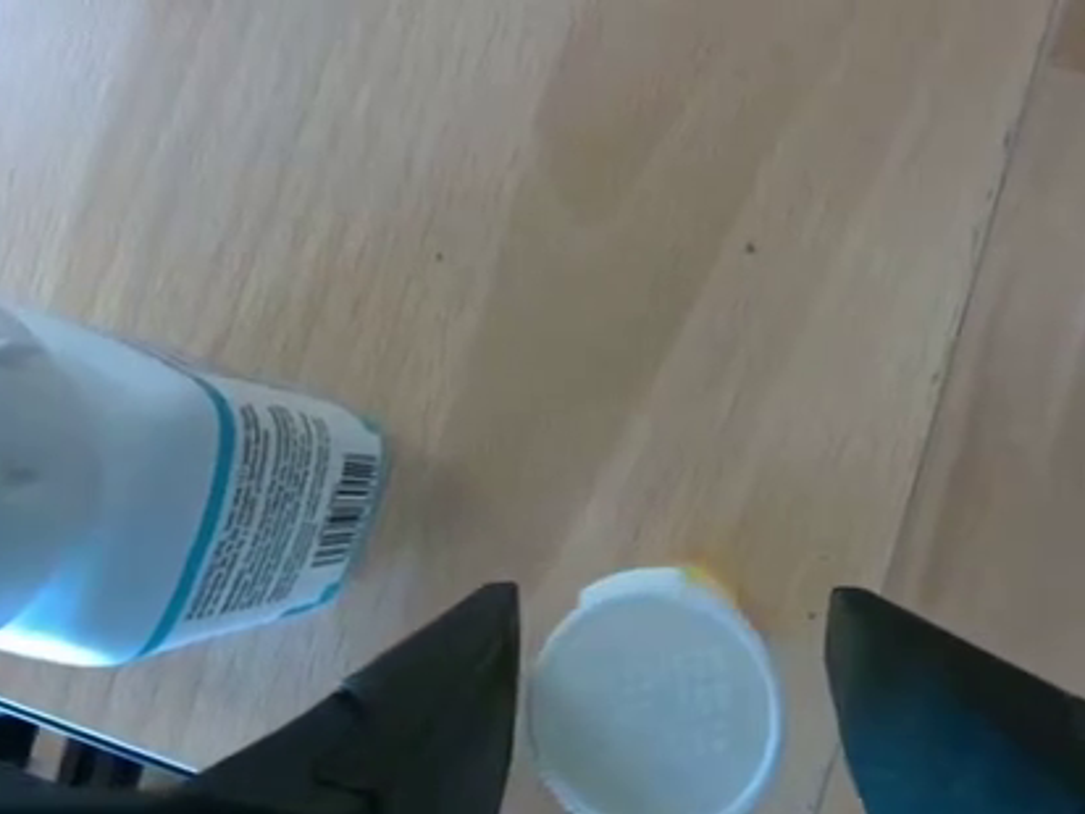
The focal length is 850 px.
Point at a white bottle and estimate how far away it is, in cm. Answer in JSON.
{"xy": [66, 500], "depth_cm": 8.5}
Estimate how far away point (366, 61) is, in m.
0.155
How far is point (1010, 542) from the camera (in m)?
0.279
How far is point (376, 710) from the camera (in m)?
0.070
